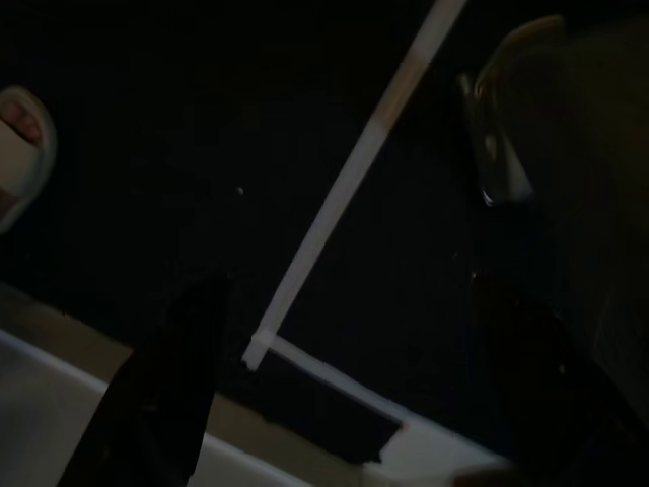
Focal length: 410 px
point (235, 437) depth:
0.529 m
point (207, 215) z distance from camera:
0.469 m
3D distance between point (359, 392) and point (382, 190):
0.260 m
farther one between point (382, 190) and point (359, 392):
point (359, 392)
point (363, 223) to point (334, 297) straight line:
0.096 m
point (229, 400) range from camera:
0.557 m
point (363, 223) distance from viewpoint:
0.444 m
depth reading for point (334, 297):
0.479 m
